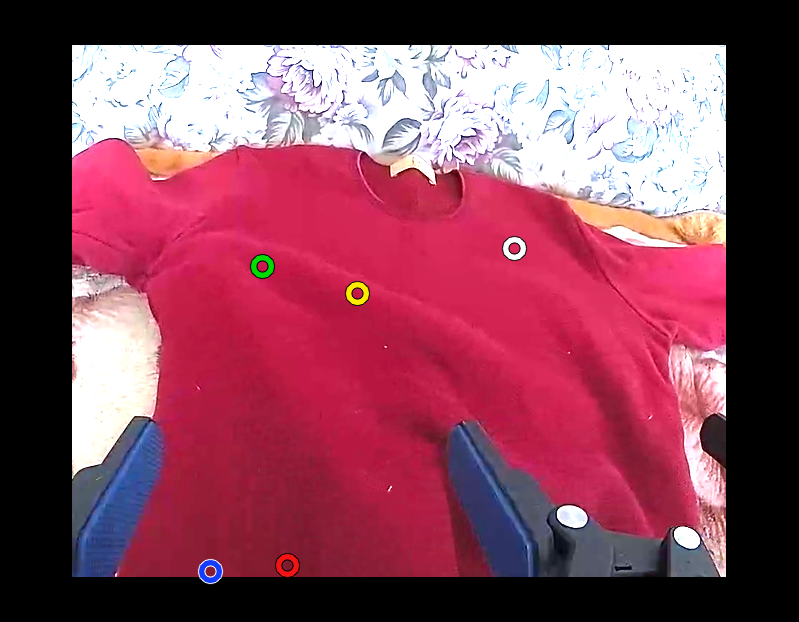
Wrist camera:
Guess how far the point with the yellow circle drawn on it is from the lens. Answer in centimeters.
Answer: Roughly 26.3 centimetres.
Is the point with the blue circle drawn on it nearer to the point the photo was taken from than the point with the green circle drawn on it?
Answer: Yep.
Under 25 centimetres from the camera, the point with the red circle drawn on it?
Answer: Yep.
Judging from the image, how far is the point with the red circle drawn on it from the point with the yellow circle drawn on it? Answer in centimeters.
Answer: Roughly 15.7 centimetres.
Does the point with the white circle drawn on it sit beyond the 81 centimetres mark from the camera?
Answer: Nope.
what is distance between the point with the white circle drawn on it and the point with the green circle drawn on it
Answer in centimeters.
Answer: Roughly 19.8 centimetres.
